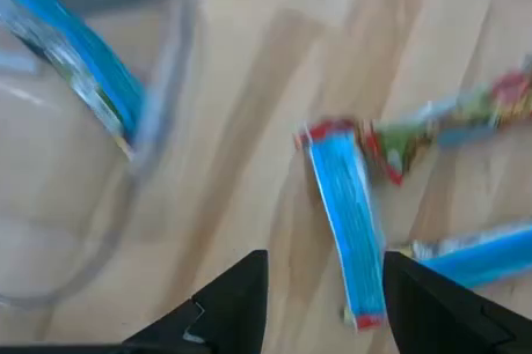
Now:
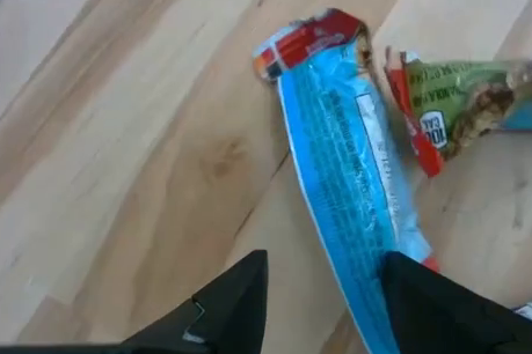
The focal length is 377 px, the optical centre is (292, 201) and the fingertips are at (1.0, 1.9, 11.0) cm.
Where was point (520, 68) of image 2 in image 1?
[433, 120]
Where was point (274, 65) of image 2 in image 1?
[306, 140]
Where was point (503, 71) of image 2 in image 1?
[424, 124]
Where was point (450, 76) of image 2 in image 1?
[399, 132]
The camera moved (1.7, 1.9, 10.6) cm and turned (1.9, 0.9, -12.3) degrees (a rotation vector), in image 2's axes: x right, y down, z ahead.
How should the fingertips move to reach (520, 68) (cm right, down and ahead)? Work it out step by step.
Same point in image 1: (433, 120)
Lens distortion: small
Corrected for the turn = (433, 120) rotated by (-1.9, -0.9, 12.3) degrees = (438, 164)
Parallax in y = 164 - 68 = 96 px
Pixels from centre = 164 - 201 = -37 px
Depth = (focal length * move down - pixels from centre * move ahead) / parallax = (377 * 1.9 - (-37) * 10.6) / 96 = (716.3 - (-392.2)) / 96 = 1108.5 / 96 = 11.5 cm
Right of the camera = (x - centre x) * depth / focal length = (520 - 292) * 11.5 / 377 = 7.0 cm
Down from the camera = (y - centre y) * depth / focal length = (68 - 201) * 11.5 / 377 = -4.1 cm
From the fingertips = (right, down, depth) - fingertips = (7.0, -4.1, 11.5) - (1.0, 1.9, 11.0) = (6.0, -6.0, 0.5) cm
If I closed now, would that point be between the fingertips? no
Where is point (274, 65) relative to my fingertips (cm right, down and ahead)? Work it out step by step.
Same point in image 1: (306, 140)
Lens distortion: small
Corrected for the turn = (306, 140) rotated by (-1.9, -0.9, 12.3) degrees = (311, 156)
Parallax in y = 156 - 65 = 91 px
Pixels from centre = 156 - 201 = -45 px
Depth = (focal length * move down - pixels from centre * move ahead) / parallax = (377 * 1.9 - (-45) * 10.6) / 91 = (716.3 - (-477)) / 91 = 1193.3 / 91 = 13.1 cm
Right of the camera = (x - centre x) * depth / focal length = (274 - 292) * 13.1 / 377 = -0.6 cm
Down from the camera = (y - centre y) * depth / focal length = (65 - 201) * 13.1 / 377 = -4.7 cm
From the fingertips = (right, down, depth) - fingertips = (-0.6, -4.7, 13.1) - (1.0, 1.9, 11.0) = (-1.6, -6.6, 2.1) cm
If I closed now, would that point be between the fingertips? no
